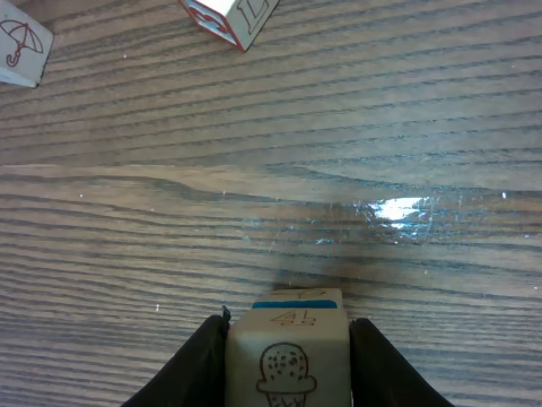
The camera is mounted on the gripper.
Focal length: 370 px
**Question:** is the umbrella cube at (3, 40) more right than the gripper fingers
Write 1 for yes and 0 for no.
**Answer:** 0

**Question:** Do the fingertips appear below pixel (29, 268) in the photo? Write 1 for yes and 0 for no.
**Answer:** 1.

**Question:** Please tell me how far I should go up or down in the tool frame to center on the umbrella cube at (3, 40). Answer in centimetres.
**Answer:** Move 6.9 centimetres up.

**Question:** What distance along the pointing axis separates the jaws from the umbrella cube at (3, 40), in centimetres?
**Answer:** I'd say 10.5 centimetres.

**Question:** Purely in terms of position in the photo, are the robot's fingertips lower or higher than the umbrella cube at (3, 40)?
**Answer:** In the photo, the robot's fingertips appear lower than the umbrella cube at (3, 40).

